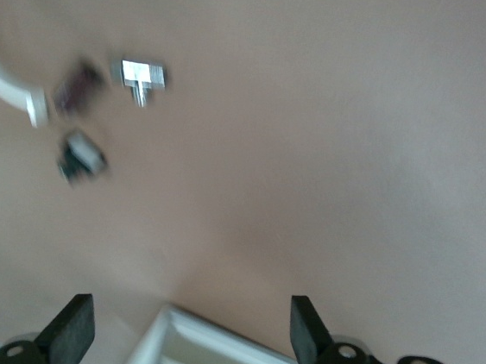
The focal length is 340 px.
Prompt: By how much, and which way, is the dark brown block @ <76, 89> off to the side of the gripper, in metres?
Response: left by 0.139 metres

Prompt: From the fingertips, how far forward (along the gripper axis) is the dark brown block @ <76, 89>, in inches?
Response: 8.3 inches

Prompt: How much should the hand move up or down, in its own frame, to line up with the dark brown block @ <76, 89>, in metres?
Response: up by 0.151 metres

